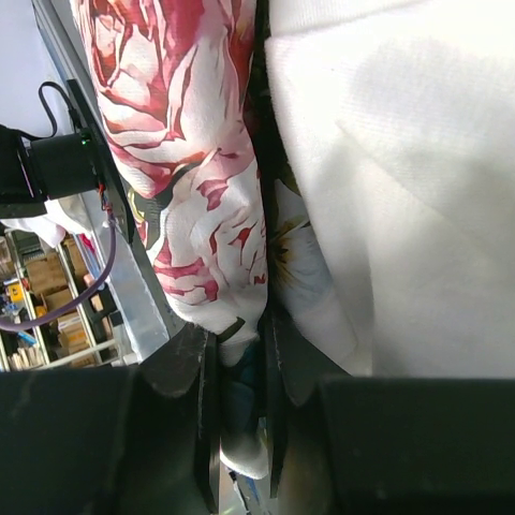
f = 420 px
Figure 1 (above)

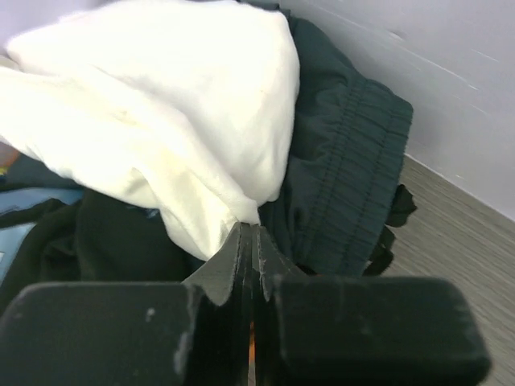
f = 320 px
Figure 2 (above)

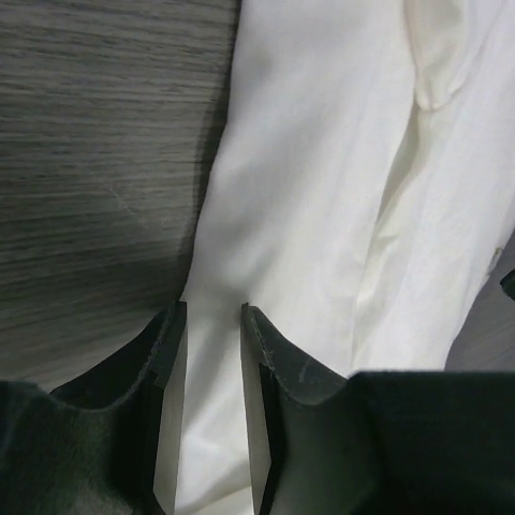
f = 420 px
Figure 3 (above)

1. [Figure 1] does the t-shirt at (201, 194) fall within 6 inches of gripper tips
yes
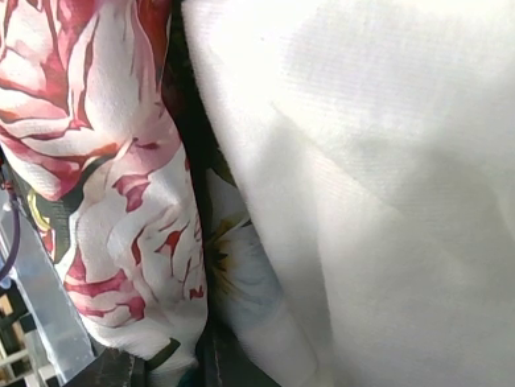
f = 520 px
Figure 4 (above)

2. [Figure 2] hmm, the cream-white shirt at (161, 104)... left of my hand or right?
left
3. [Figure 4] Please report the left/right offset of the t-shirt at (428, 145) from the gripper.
right 1.4 inches
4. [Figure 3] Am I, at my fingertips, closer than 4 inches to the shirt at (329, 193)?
yes
